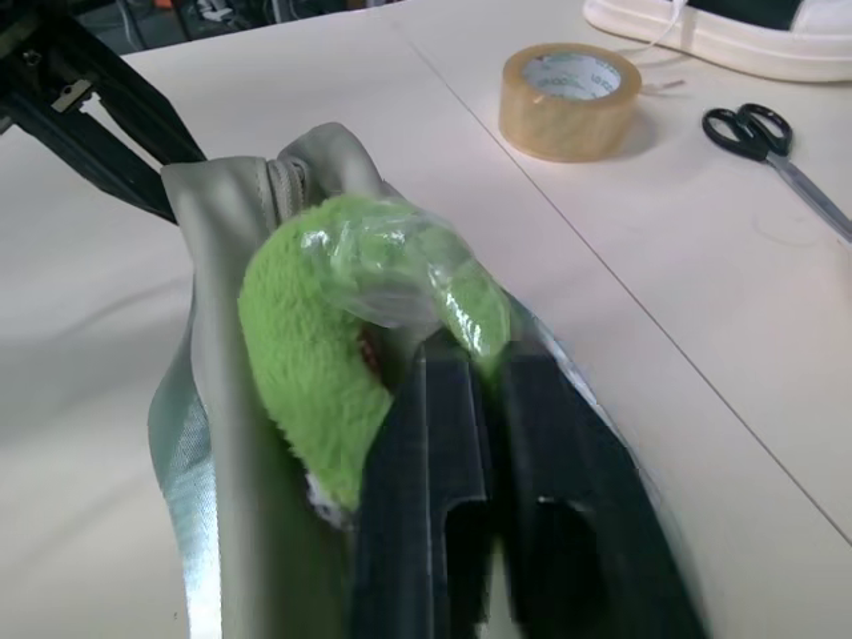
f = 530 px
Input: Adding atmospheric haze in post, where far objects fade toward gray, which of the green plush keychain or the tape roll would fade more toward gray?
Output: the tape roll
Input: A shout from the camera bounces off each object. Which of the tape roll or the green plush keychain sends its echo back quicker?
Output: the green plush keychain
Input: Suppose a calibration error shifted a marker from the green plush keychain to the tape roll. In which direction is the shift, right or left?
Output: right
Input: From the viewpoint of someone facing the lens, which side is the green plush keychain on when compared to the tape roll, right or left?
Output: right
